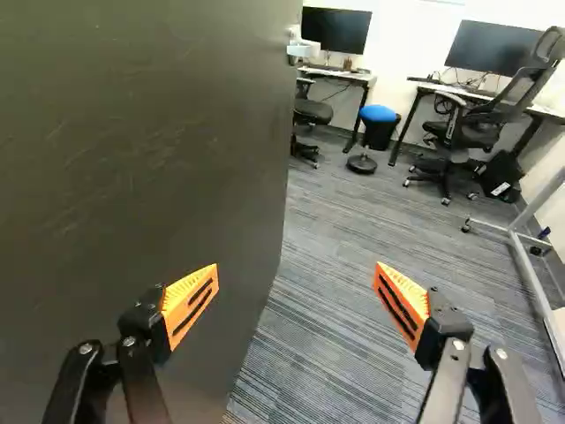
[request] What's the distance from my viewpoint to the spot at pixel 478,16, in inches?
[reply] Close to 72.7 inches.
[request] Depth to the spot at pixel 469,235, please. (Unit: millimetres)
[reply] I'd estimate 1560 millimetres.
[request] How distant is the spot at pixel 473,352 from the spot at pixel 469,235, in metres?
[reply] About 1.933 metres, straight-line.
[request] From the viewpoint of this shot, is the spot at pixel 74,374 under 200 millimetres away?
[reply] Yes
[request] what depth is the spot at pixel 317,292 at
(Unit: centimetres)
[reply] The depth is 110.2 centimetres.
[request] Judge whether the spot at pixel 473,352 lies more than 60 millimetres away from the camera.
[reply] Yes
